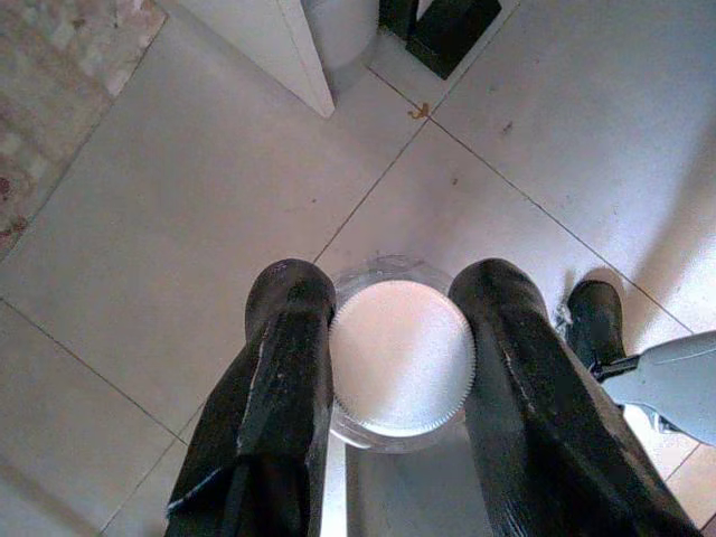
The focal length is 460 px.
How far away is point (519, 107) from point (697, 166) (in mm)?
245

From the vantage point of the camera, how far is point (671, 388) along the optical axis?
0.378 m

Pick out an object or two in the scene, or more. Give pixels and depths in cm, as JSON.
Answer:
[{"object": "white-lidded jar", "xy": [402, 355], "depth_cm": 8.4}]

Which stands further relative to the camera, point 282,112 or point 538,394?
point 282,112

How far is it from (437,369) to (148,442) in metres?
0.711

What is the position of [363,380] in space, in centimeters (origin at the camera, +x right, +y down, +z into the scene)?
(0.0, 2.1, 8.2)

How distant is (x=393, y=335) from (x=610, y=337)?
56.1 cm

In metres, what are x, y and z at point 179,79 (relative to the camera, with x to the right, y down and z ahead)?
(-0.251, -0.260, 0.616)

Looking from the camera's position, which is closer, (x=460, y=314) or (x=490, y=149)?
(x=460, y=314)

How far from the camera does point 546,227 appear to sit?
0.596m

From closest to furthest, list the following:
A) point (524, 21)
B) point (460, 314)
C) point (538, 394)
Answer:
point (538, 394) < point (460, 314) < point (524, 21)

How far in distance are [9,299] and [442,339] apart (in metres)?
0.781

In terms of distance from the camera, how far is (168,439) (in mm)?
661

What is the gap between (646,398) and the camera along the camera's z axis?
1.357ft

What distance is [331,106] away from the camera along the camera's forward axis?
0.582 m

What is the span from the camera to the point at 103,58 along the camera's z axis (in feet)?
2.031

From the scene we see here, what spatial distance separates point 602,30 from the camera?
22.43 inches

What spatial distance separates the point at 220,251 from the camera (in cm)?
63.0
